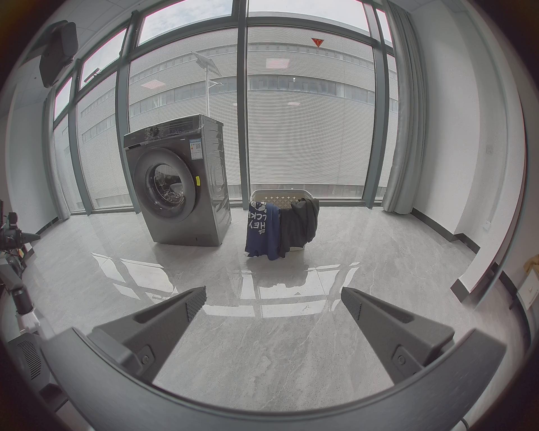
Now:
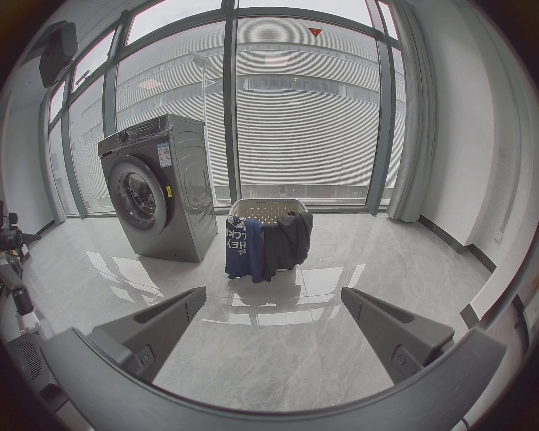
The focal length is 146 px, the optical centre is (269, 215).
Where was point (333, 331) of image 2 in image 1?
[340, 295]
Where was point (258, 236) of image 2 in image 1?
[276, 217]
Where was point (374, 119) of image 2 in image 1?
[369, 121]
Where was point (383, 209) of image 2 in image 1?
[378, 203]
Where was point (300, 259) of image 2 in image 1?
[309, 238]
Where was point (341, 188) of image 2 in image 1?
[339, 184]
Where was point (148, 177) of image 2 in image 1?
[179, 167]
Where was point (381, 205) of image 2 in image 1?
[376, 200]
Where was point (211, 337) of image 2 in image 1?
[237, 305]
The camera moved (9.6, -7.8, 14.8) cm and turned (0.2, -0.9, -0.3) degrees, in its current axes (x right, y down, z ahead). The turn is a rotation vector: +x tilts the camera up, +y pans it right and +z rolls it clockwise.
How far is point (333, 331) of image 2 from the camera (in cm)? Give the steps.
Same point in image 1: (340, 295)
Lens distortion: too large to triangulate
Estimated depth ≈ 48.2 cm
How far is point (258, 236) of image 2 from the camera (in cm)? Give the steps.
Same point in image 1: (276, 217)
Lens distortion: small
With the camera's turn undone = (276, 217) rotated by (-0.2, 0.9, 0.3) degrees = (278, 218)
Parallax in x = 278 - 258 = 20 px
Pixels from centre = 278 - 269 = 9 px
Depth = (focal length × move right - pixels from centre × move ahead) / parallax = (146 × 9.6 - 9 × 14.8) / 20 = (1401.6 - 133.2) / 20 = 1268.4 / 20 = 63.4 cm
